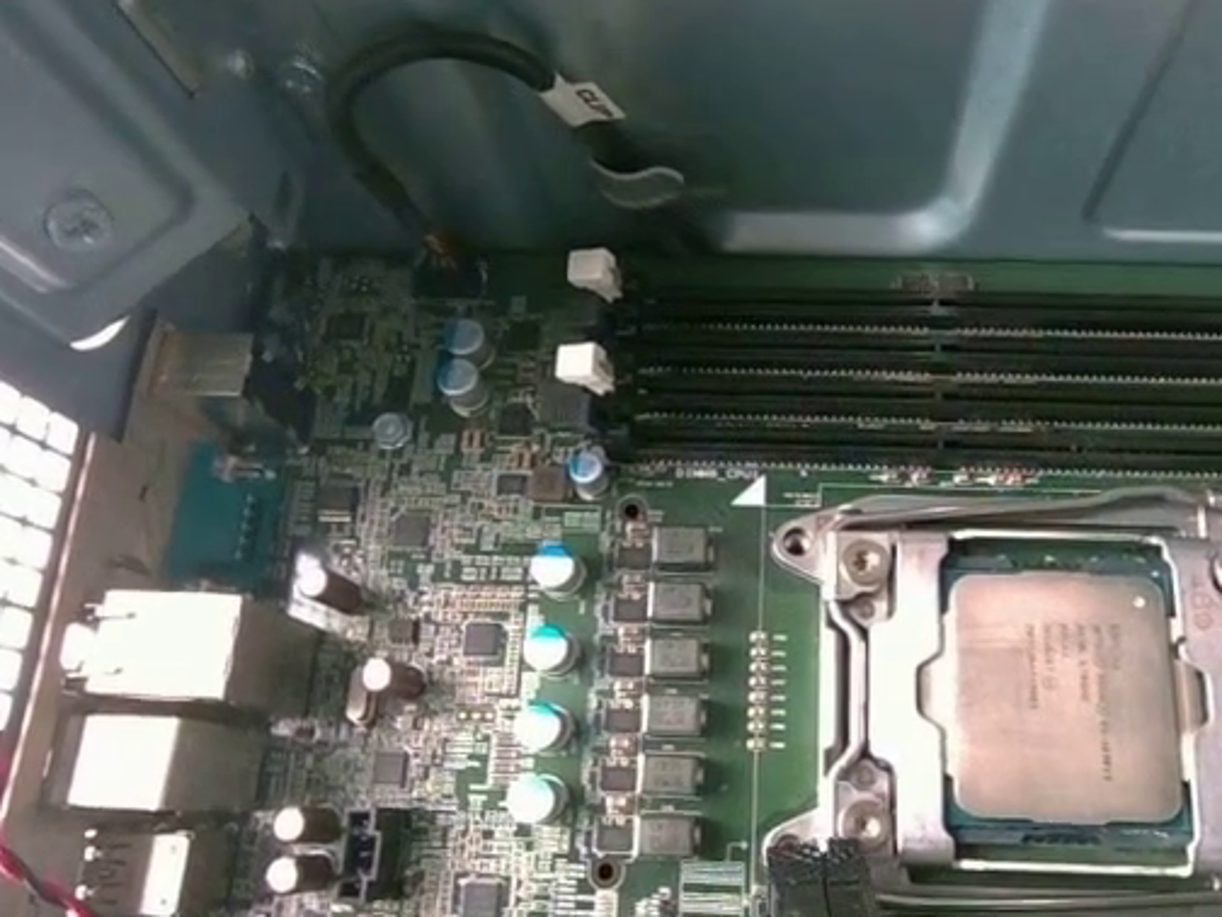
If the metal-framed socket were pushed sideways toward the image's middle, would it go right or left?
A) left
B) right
A
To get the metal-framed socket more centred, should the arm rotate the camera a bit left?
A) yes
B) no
B
